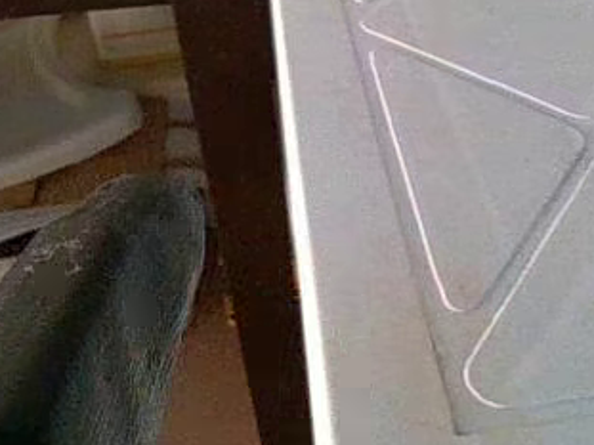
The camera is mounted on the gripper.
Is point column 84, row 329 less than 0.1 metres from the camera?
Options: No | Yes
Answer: Yes
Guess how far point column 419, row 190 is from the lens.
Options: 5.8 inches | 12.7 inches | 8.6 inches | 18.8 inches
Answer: 8.6 inches
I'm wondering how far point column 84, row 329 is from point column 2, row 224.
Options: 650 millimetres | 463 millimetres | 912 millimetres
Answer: 912 millimetres
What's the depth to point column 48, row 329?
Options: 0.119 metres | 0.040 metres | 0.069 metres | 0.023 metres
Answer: 0.069 metres
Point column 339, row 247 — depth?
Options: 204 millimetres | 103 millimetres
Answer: 204 millimetres
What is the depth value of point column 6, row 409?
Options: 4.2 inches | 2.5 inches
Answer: 2.5 inches
